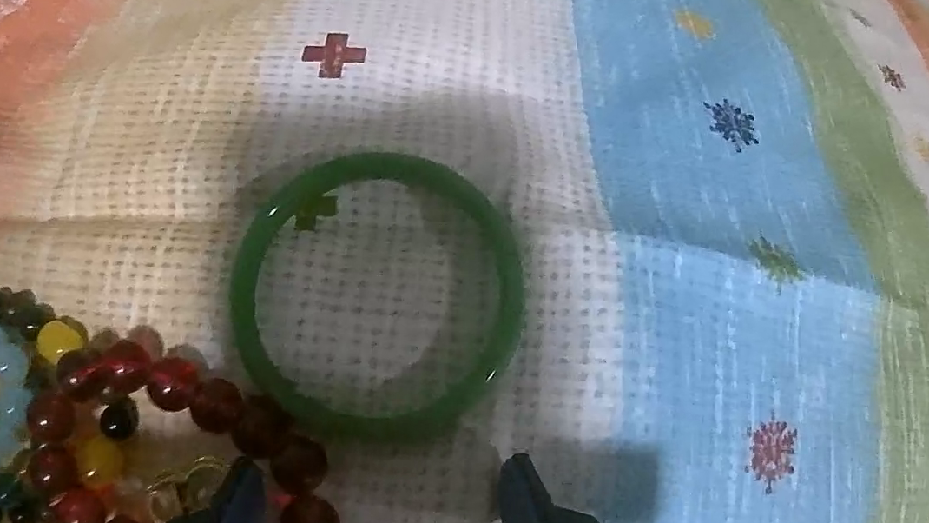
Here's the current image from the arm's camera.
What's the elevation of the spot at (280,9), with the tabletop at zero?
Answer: ~0.0 cm
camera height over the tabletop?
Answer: ~12.6 cm
